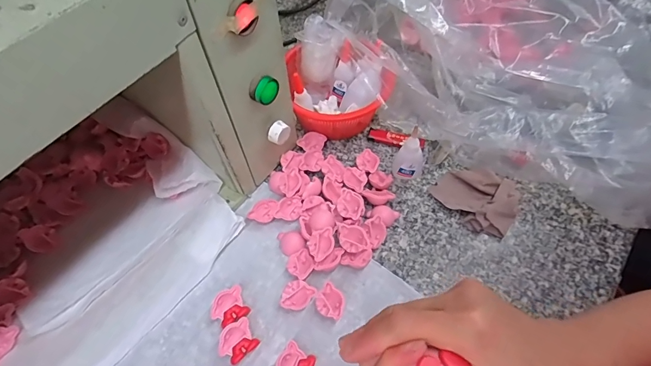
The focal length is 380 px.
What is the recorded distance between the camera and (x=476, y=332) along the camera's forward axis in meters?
0.195

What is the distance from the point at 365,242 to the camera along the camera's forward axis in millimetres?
410

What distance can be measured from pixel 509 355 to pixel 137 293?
35.3 cm

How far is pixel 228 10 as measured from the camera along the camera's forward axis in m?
0.291

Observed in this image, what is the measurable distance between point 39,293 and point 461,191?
1.577 ft

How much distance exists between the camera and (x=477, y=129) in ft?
1.468

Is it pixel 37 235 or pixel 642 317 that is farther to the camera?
pixel 37 235

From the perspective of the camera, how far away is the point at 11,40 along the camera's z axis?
19.3 centimetres

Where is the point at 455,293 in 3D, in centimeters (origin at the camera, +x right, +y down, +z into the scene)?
(7.6, 6.5, 22.2)

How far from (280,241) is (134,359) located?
185 millimetres

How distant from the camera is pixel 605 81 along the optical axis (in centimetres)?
41.3

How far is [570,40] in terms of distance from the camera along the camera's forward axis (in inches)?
16.35

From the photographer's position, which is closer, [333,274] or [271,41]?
[271,41]

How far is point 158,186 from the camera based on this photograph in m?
0.438

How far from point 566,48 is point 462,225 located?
0.735ft

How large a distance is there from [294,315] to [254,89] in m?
0.232

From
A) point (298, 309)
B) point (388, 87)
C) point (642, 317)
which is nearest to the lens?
point (642, 317)

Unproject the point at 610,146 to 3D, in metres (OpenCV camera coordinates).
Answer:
(0.296, -0.038, 0.393)

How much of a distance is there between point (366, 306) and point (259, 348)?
11.7 cm

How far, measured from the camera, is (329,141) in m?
0.516

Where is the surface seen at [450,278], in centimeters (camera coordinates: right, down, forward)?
(13.5, 10.3, 40.9)

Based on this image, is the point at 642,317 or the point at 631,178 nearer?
the point at 642,317

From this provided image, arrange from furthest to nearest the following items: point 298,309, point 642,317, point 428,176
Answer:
1. point 428,176
2. point 298,309
3. point 642,317
